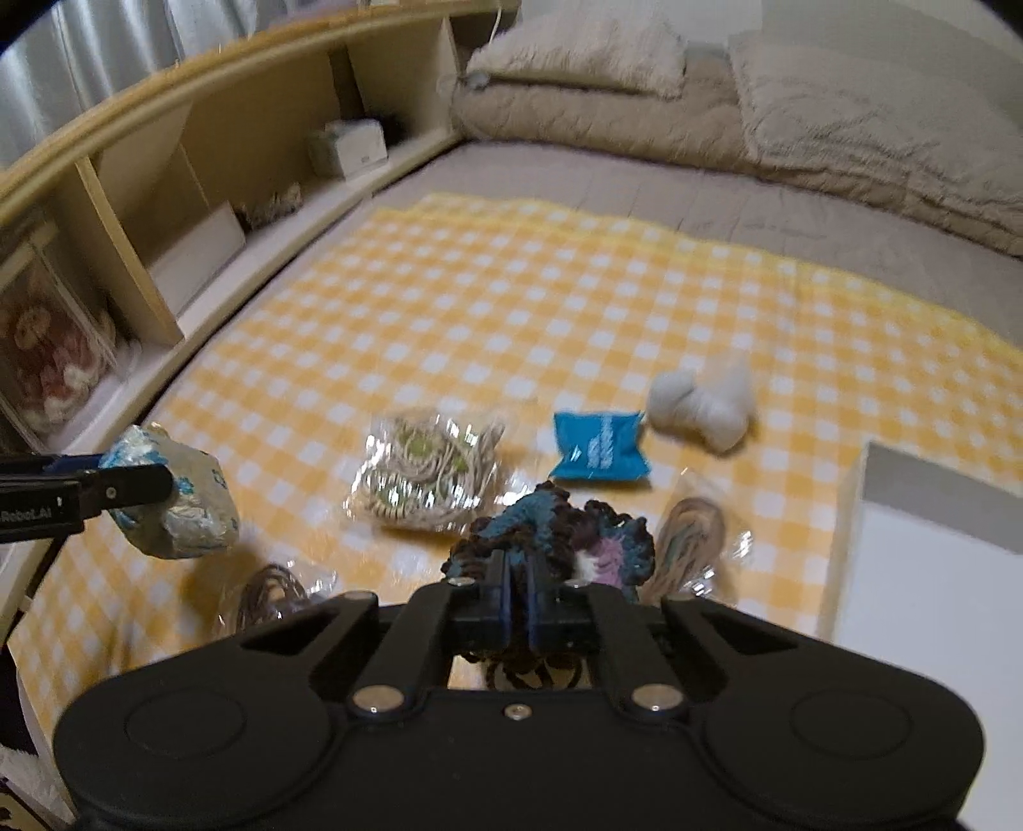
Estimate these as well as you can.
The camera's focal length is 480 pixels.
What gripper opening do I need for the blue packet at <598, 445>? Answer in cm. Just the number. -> 5.3
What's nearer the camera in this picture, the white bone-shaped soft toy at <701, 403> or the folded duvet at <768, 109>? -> white bone-shaped soft toy
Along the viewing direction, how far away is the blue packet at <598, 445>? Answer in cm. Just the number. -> 29.7
